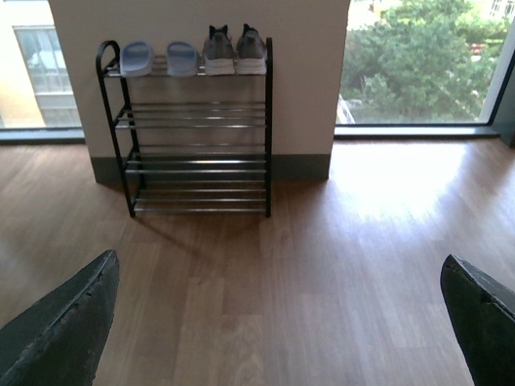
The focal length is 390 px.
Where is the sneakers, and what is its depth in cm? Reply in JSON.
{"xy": [220, 51], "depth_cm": 117.5}
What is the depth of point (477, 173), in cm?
152.7
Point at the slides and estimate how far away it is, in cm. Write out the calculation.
Pixel: (135, 59)
Opposite edges: (120, 59), (153, 59)
Span in the image = 153 − 120 = 33 px
True span ≈ 10.2 cm
Distance = focal length × true span ÷ span in the image = 390 × 10.2 ÷ 33 = 120.5 cm
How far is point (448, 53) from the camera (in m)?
1.701
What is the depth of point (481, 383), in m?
0.086
